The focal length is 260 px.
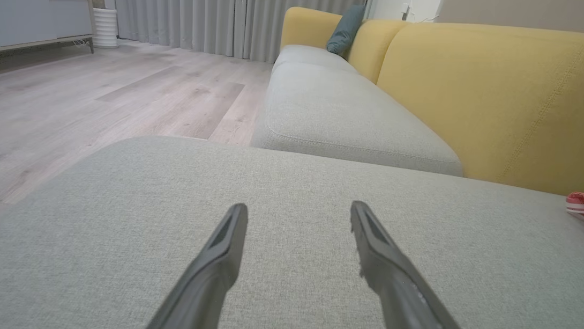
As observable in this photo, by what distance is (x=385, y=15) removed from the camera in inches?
101.05

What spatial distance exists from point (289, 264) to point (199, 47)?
3.954m

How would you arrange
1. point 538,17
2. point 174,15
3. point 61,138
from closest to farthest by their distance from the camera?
point 538,17 → point 61,138 → point 174,15

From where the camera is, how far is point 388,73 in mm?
1446

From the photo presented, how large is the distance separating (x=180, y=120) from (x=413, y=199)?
54.82 inches

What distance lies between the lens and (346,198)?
1.123 ft

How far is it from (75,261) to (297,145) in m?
0.481

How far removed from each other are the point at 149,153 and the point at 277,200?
0.724 ft

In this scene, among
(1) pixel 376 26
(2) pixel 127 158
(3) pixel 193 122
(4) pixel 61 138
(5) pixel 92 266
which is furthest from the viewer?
(1) pixel 376 26

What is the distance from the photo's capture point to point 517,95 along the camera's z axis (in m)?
0.612

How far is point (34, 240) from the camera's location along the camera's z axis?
0.755ft

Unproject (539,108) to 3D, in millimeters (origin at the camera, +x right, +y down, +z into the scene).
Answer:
(553, -126, 562)

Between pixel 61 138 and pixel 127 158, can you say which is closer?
pixel 127 158

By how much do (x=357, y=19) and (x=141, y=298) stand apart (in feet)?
8.252

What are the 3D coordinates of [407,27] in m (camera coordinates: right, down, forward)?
(0.607, -0.718, 1.407)

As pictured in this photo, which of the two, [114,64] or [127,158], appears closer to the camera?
[127,158]

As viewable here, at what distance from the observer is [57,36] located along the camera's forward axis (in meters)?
2.125

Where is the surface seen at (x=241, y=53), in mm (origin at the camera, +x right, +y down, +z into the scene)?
(-671, -1478, 3656)

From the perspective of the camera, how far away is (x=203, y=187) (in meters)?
0.325

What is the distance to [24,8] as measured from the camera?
176.6cm

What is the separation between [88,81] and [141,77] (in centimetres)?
36.7

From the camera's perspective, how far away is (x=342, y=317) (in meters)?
0.198

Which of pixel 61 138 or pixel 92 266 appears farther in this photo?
pixel 61 138
